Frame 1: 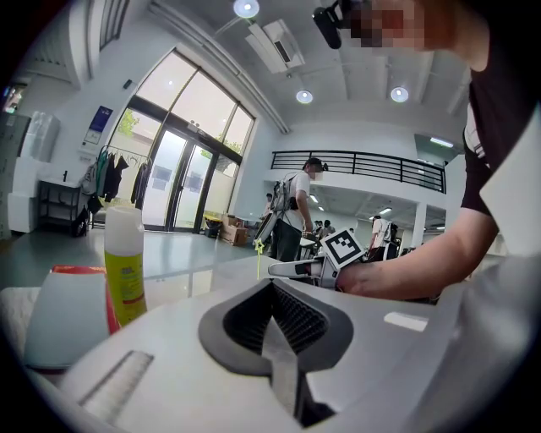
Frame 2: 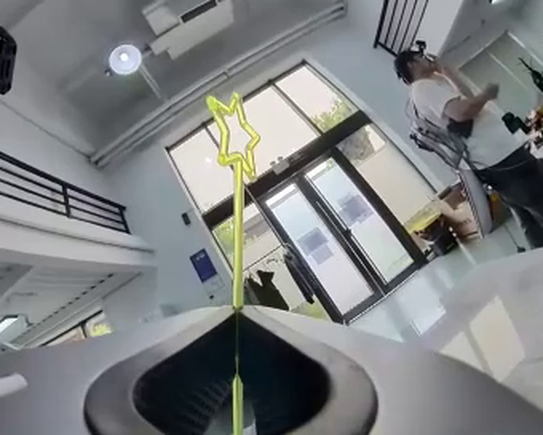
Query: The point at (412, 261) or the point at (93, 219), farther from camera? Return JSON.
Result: {"answer": "point at (412, 261)"}
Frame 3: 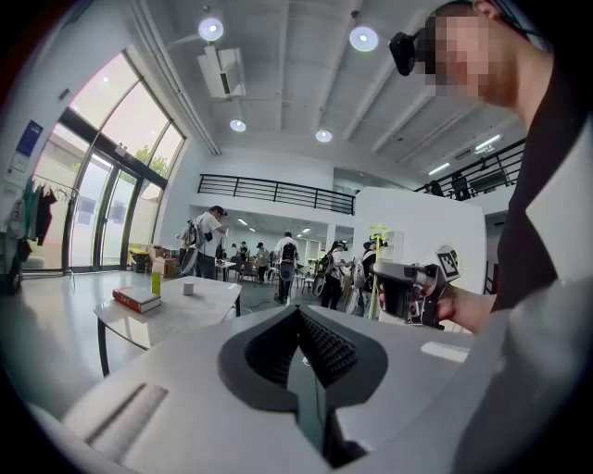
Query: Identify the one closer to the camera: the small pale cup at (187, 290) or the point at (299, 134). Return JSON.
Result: {"answer": "small pale cup at (187, 290)"}
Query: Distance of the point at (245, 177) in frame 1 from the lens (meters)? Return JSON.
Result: {"answer_m": 4.0}
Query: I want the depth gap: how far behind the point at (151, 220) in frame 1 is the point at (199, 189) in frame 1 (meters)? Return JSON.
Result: {"answer_m": 0.9}
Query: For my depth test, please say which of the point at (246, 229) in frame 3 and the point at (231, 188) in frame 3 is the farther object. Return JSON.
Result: {"answer": "point at (246, 229) in frame 3"}
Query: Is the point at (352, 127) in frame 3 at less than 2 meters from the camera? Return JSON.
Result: {"answer": false}
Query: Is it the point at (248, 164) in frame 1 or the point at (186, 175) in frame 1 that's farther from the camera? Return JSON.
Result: {"answer": "point at (248, 164) in frame 1"}
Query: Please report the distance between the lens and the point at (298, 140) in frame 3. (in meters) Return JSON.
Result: {"answer_m": 5.1}
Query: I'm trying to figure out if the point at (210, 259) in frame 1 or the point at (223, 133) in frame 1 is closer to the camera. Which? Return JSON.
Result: {"answer": "point at (210, 259) in frame 1"}
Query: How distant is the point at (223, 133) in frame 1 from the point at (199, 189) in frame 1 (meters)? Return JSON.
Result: {"answer_m": 1.8}
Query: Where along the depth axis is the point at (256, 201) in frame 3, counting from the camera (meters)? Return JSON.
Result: {"answer_m": 4.6}
